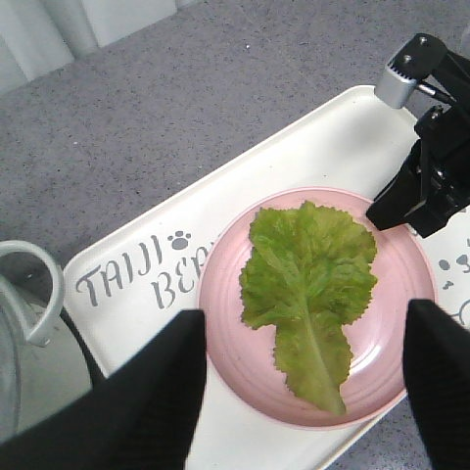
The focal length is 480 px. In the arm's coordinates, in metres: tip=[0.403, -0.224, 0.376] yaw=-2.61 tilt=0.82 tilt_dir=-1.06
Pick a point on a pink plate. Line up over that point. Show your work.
Pink plate: pixel (240, 350)
Spot straight below the gripper: (284, 407)
Offset right in the picture ≈ -0.038 m
Offset up in the picture ≈ 0.046 m
Picture right, in the arm's axes = (cos(yaw), sin(yaw)) = (cos(-2.61), sin(-2.61)) = (-0.862, -0.507)
Picture up, in the arm's axes = (-sin(yaw), cos(yaw)) = (0.507, -0.862)
Move = offset right × picture right + offset up × picture up = -0.038 × (-0.862, -0.507) + 0.046 × (0.507, -0.862) = (0.056, -0.020) m
Target = tip + move = (0.403, -0.224) + (0.056, -0.020) = (0.459, -0.244) m
Length of the move = √(0.056² + (-0.020)²) = 0.059 m
Lined up before the move (within 0.02 m)? 0.059 ≥ 0.02, so no
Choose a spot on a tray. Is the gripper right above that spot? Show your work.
Tray: pixel (131, 281)
Spot straight below the gripper: (284, 407)
Offset right in the picture ≈ -0.137 m
Offset up in the picture ≈ 0.104 m
Picture right, in the arm's axes = (cos(yaw), sin(yaw)) = (cos(-2.61), sin(-2.61)) = (-0.862, -0.507)
Picture up, in the arm's axes = (-sin(yaw), cos(yaw)) = (0.507, -0.862)
Move = offset right × picture right + offset up × picture up = -0.137 × (-0.862, -0.507) + 0.104 × (0.507, -0.862) = (0.171, -0.020) m
Target = tip + move = (0.403, -0.224) + (0.171, -0.020) = (0.574, -0.244) m
Length of the move = √(0.171² + (-0.020)²) = 0.172 m
Lined up (within 0.02 m)? 0.172 ≥ 0.02, so no
